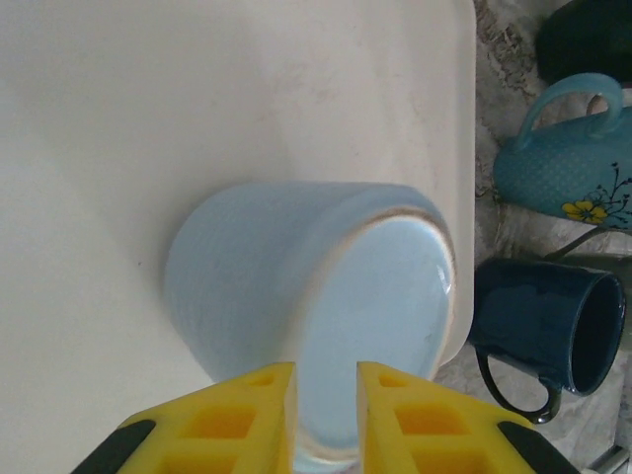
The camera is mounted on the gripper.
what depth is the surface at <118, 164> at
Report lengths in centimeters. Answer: 15.9
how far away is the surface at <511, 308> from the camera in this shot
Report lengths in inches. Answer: 11.0
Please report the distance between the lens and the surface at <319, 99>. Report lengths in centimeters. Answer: 21.0
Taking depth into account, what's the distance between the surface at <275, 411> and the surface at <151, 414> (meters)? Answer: 0.021
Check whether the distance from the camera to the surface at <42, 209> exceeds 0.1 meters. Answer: yes
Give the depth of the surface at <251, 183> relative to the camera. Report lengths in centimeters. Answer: 18.9
